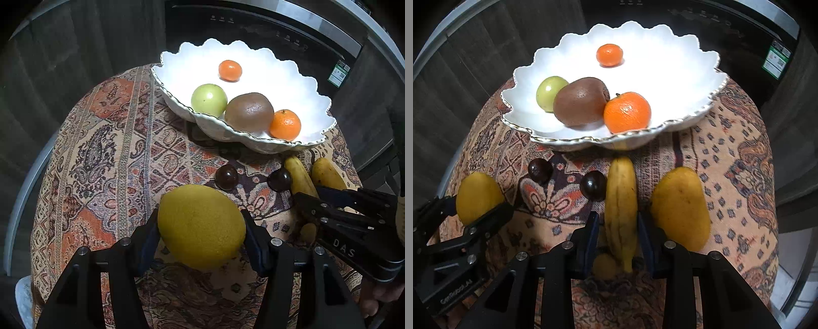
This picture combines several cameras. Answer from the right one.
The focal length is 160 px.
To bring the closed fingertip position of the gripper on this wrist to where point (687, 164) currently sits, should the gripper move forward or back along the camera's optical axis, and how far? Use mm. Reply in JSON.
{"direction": "forward", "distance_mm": 23}

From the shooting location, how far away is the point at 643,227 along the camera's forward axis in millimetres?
97

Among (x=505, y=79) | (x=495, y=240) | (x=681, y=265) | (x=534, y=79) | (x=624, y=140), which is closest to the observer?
(x=681, y=265)

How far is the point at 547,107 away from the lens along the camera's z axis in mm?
172

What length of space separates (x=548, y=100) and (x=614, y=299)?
0.754ft

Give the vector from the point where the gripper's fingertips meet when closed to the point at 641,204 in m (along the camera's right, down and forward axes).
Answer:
(0.022, -0.008, 0.015)

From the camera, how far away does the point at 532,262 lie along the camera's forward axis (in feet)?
0.215

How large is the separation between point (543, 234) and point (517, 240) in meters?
0.040

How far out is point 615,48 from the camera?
0.194 m

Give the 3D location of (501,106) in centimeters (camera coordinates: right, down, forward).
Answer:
(-24.9, -14.6, 24.3)

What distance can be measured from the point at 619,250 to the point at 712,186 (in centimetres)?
11.0

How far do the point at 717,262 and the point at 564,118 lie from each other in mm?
176

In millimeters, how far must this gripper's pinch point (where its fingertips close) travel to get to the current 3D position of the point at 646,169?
57

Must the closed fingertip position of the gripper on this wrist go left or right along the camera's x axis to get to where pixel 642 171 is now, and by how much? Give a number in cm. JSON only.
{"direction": "right", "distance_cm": 2.3}

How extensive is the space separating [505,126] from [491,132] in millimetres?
40

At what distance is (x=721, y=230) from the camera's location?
121mm

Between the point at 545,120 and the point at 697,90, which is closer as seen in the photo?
the point at 697,90

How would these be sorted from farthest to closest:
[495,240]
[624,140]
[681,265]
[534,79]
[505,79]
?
1. [505,79]
2. [534,79]
3. [495,240]
4. [624,140]
5. [681,265]

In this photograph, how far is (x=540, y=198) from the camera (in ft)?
0.519

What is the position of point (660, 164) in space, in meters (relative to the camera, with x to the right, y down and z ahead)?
(0.044, -0.010, 0.156)

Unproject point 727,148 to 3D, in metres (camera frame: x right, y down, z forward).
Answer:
(0.131, -0.030, 0.152)

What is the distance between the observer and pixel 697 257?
0.070 metres

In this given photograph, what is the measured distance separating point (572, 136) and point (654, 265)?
0.480 ft

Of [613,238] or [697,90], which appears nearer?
[613,238]

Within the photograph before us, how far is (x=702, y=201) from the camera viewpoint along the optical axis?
0.109 metres

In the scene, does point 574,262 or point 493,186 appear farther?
point 493,186

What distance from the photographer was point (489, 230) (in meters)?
0.085
